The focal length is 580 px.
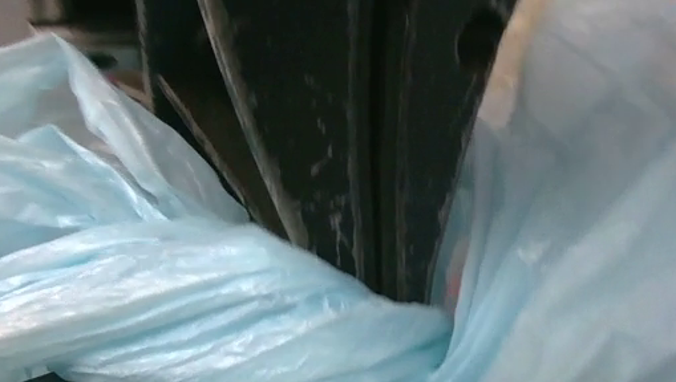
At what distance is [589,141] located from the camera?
0.324ft

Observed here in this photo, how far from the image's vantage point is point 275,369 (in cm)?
7.9

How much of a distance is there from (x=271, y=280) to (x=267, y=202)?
2.0 cm

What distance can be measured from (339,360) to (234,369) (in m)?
0.014

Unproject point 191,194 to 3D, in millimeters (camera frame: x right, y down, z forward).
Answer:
(-23, 1, 96)

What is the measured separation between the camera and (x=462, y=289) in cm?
9.1

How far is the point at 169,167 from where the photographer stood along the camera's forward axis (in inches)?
3.80

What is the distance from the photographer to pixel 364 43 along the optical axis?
76 mm

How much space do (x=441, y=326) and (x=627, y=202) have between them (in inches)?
1.47

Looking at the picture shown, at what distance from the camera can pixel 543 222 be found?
9.3 centimetres

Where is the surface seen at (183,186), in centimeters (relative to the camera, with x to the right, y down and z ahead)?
(-2.4, -0.1, 9.6)

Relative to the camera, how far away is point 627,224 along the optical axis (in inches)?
3.42

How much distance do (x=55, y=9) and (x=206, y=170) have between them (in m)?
0.043

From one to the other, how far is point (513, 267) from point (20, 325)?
6.9 centimetres

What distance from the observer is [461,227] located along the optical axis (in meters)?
0.100

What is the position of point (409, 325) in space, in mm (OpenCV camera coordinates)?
(11, 21, 87)

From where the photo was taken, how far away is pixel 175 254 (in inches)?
3.30

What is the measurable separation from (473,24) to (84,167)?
6.2cm
